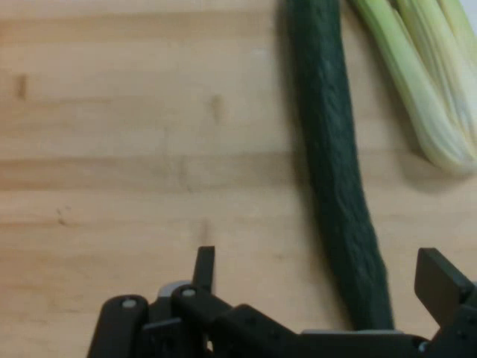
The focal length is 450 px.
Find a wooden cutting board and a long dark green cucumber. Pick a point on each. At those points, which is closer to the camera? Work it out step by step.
Wooden cutting board: at (150, 136), depth ≈ 34.3 cm
Long dark green cucumber: at (346, 231), depth ≈ 29.2 cm
Comparison: 29.2 < 34.3
Answer: long dark green cucumber
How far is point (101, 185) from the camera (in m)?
0.336
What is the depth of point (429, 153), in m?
0.313
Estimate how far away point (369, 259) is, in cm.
29.3
